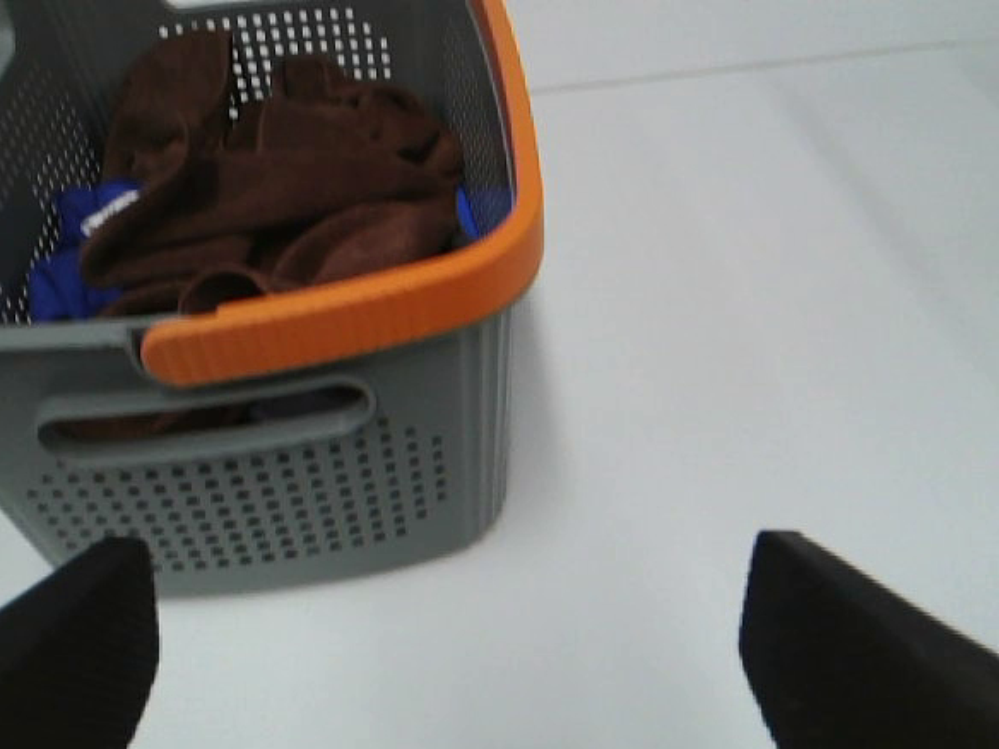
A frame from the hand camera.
> Figure out whether the grey perforated basket located at (247, 496) lies left or right of the hand.
A) left B) right
A
> Figure out whether the towel located at (281, 197) lies left or right of the hand.
A) left B) right
A
> How far ahead of your fingertips is the grey perforated basket located at (247, 496), counting only the way the gripper faces?
A) 5.4 cm B) 10.7 cm C) 42.2 cm D) 21.2 cm
D
> Give the vertical distance between the gripper's pointing direction and the towel located at (281, 197) in the hand-mounted camera view. Answer in centimetres.
Up 0.2 cm.
